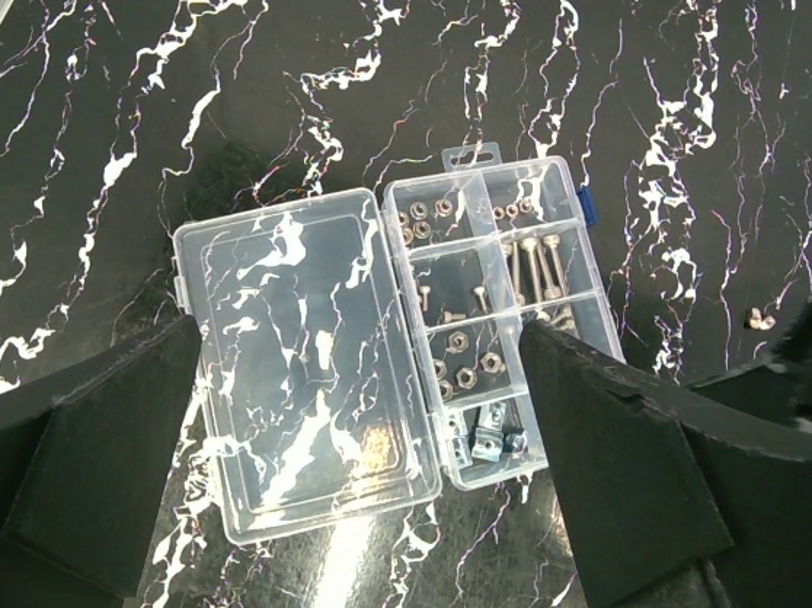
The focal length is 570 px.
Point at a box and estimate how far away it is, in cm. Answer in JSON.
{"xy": [333, 418], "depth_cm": 37.2}
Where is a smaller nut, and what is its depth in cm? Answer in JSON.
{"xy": [467, 378], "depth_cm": 39.1}
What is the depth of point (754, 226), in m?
0.459
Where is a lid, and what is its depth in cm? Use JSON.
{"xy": [288, 288], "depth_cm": 38.4}
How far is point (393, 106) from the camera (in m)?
0.425
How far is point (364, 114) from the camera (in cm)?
41.9
